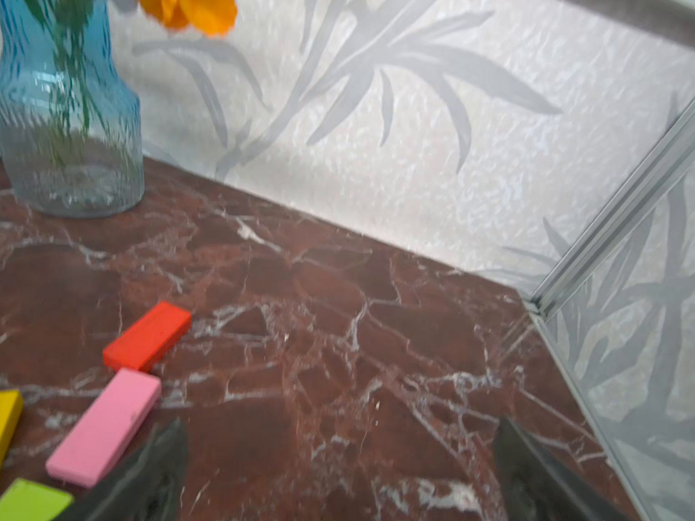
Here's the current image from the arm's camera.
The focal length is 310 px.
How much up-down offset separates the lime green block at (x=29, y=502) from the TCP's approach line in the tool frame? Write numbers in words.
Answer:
nine centimetres down
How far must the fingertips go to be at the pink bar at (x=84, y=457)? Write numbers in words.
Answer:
eighteen centimetres
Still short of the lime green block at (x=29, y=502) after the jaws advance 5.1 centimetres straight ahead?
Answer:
no
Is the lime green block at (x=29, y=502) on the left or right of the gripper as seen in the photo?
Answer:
left
